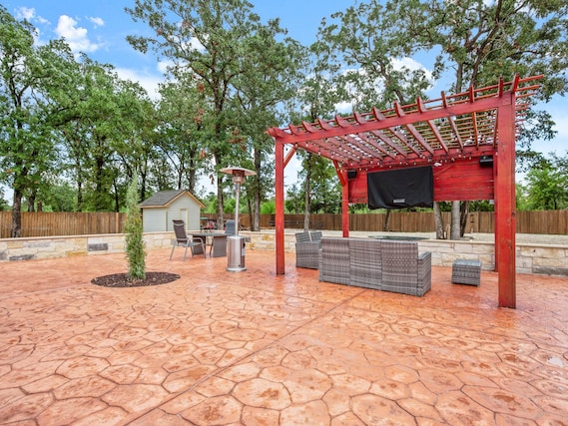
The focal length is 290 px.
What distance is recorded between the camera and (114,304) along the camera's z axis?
3597mm

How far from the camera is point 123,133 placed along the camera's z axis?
15.9 metres

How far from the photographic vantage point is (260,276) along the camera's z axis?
5.44m

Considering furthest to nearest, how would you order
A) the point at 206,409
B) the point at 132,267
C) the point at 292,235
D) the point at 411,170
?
the point at 292,235 > the point at 411,170 > the point at 132,267 > the point at 206,409

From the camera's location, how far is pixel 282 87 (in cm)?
1544

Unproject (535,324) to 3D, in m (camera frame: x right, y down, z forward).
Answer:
(2.61, 1.16, 3.12)

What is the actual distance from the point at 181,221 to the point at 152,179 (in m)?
18.0

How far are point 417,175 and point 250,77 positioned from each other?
1050 cm

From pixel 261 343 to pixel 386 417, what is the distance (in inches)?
46.9

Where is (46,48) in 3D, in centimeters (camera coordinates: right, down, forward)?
(-1086, -752, 1267)

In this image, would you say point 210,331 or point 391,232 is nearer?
point 210,331

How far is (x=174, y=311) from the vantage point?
3.38 metres

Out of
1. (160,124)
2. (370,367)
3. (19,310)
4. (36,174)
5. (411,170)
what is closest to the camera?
(370,367)

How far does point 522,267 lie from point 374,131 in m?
4.19

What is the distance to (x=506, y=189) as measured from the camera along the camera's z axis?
3.62 m

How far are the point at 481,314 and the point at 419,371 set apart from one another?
182cm

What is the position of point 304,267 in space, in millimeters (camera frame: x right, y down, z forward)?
(446, 1201, 6344)

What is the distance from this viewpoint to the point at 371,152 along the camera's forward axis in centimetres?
600

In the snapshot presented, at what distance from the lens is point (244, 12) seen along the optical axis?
1384cm

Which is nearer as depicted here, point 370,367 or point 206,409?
point 206,409

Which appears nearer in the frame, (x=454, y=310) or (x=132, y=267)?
(x=454, y=310)

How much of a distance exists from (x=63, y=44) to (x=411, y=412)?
19128 mm

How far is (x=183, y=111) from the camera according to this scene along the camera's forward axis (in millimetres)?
17575
